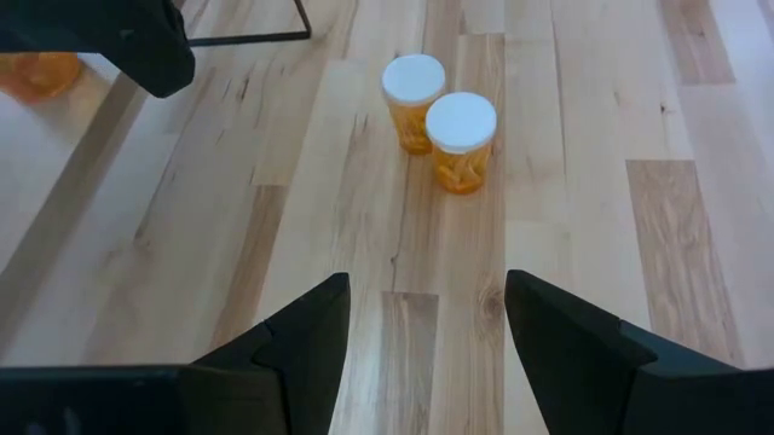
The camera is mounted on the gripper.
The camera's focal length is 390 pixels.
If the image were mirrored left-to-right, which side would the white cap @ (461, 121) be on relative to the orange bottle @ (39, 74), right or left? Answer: left
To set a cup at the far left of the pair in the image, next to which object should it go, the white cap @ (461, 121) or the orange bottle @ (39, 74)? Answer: the orange bottle
